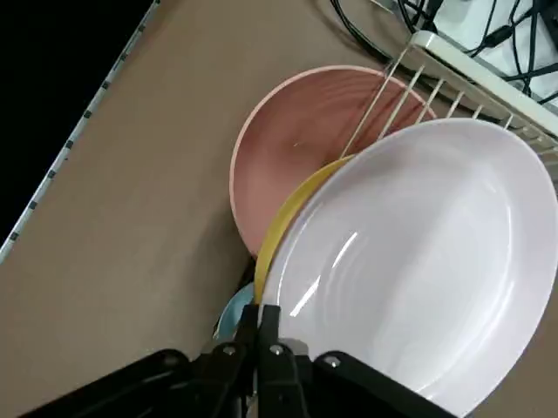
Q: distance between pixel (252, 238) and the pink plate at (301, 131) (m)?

About 0.126 m, straight-line.

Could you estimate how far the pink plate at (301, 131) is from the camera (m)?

Estimated at 0.351 m.

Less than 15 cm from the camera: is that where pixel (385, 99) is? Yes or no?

no

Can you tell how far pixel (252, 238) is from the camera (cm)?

Maybe 30.4 cm.

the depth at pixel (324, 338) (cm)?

Somewhere near 17.0 cm.

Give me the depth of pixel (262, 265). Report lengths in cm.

About 16.5 cm from the camera.

